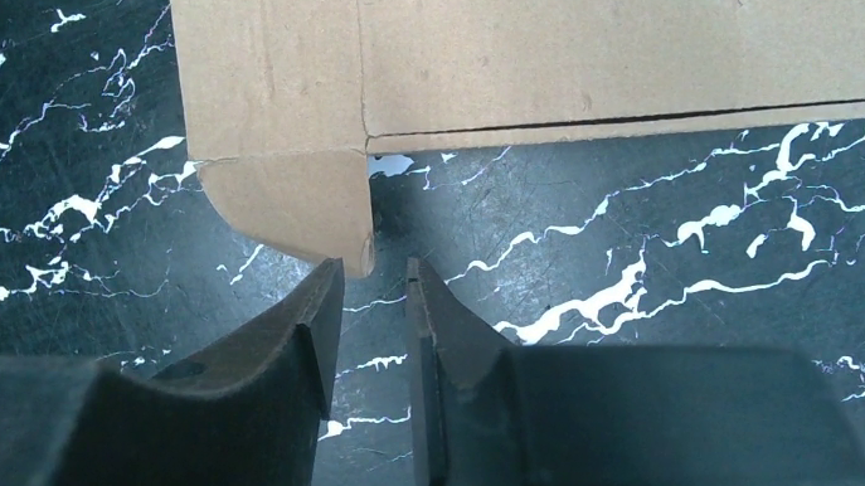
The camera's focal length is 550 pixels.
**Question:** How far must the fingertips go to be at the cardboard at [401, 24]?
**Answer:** 89 mm

